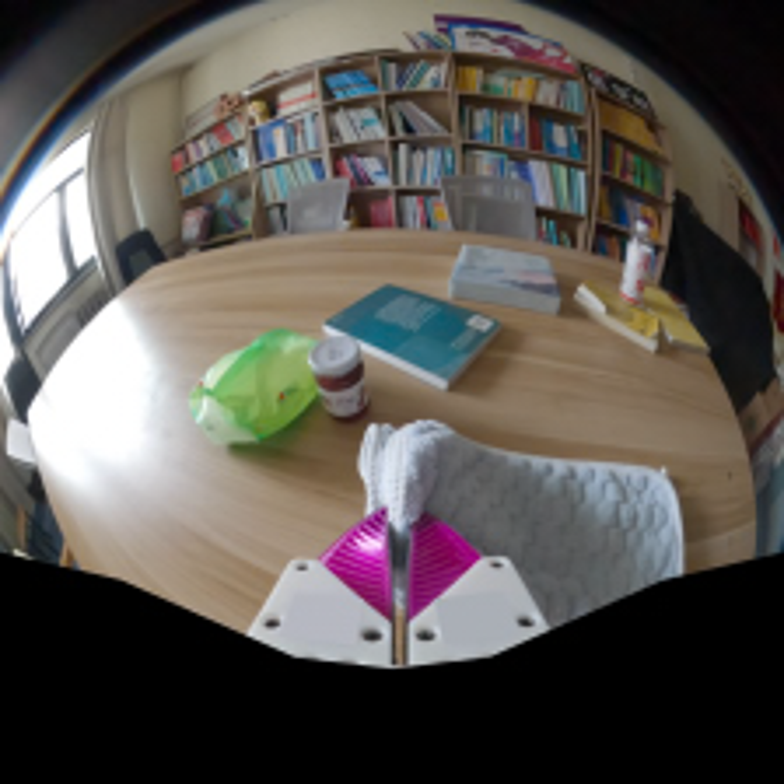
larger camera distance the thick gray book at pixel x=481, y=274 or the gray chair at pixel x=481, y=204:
the gray chair
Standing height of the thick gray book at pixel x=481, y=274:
4.7 cm
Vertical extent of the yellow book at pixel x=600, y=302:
4.3 cm
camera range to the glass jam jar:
31.1 cm
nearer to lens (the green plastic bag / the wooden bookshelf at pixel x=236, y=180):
the green plastic bag
